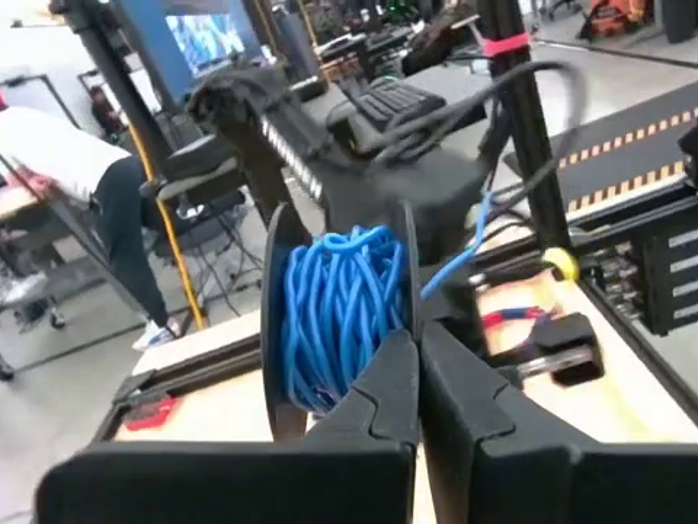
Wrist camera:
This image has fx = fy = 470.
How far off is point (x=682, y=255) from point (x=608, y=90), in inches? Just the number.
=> 124.6
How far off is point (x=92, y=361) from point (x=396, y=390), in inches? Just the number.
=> 132.6
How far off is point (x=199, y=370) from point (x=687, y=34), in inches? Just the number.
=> 163.5
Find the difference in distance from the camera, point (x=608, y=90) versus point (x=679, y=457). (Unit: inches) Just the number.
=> 126.1
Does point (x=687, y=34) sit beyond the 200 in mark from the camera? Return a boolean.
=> false
